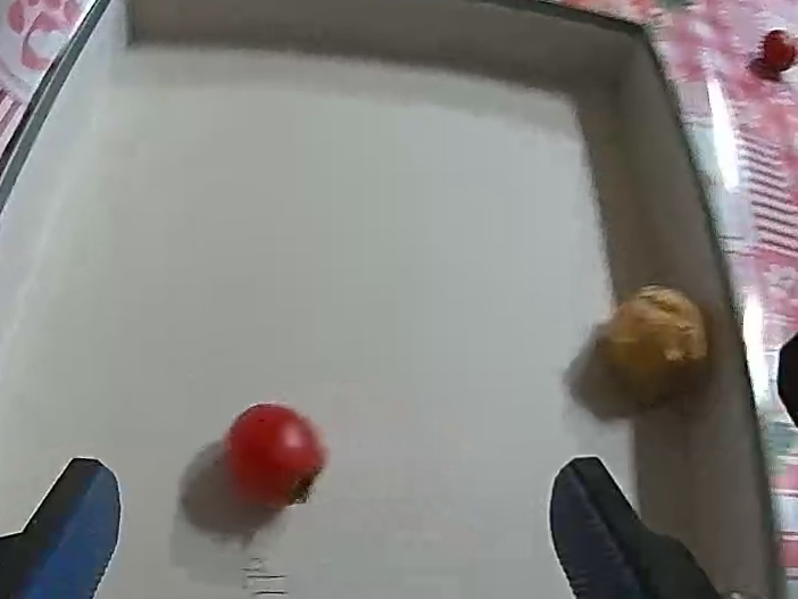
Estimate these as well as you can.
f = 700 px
**Question:** If this photo were placed immediately to the right of another photo, would the red cherry tomato near (x=271, y=448) be closer to the join than to this photo's outer edge?
(1) yes
(2) no
**Answer:** 1

**Question:** To keep a napkin apart from the red cherry tomato near (x=271, y=448), which side of the photo, left or right, should it be placed on?
(1) right
(2) left
**Answer:** 1

